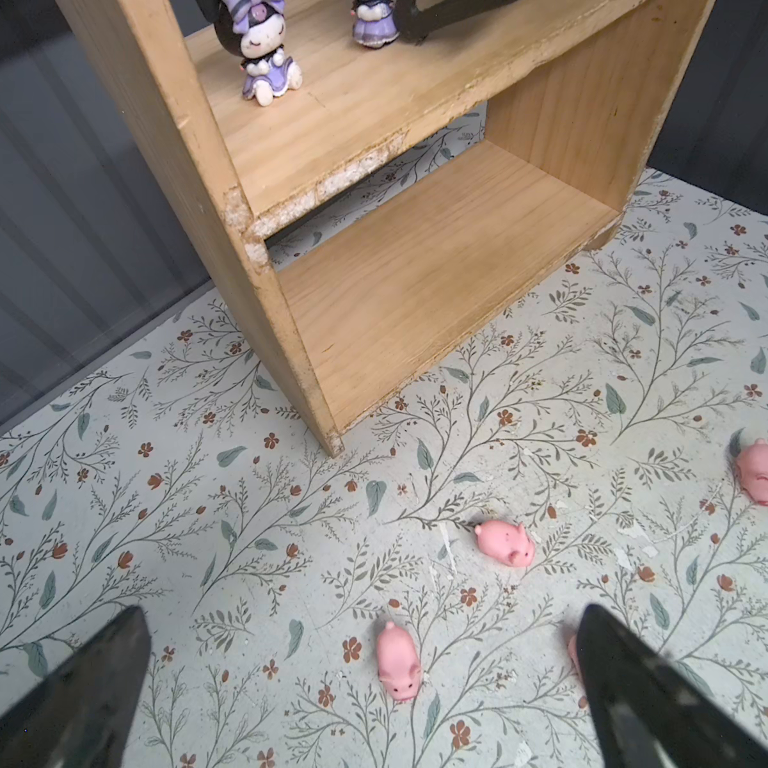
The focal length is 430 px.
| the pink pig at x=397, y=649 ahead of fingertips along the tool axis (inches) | 5.8 |
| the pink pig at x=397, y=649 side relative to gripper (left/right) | right |
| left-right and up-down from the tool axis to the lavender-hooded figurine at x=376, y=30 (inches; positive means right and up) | [0.5, 5.8] |
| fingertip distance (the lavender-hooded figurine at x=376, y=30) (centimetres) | 28.7 |
